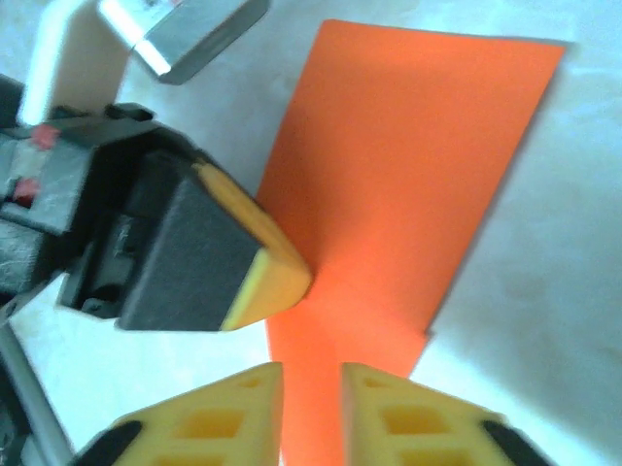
Of the two, pixel (402,52) and the table at (573,291), the farther is pixel (402,52).
The distance between the lens and pixel (293,449) is one hundred sixty millimetres.
Pixel (465,98) has a depth from the camera of one hundred thirty-two millimetres.
The straight-line distance between pixel (293,449) and the table at (573,291) is one hundred twenty-two millimetres.
Along the camera's viewing axis, pixel (7,328) is three hundred thirty-two millimetres out.
Measured in 3D, the distance from pixel (7,328) to pixel (465,98) is three hundred ninety-nine millimetres.
From where the picture was taken, pixel (98,207) is about one hundred nine millimetres away.
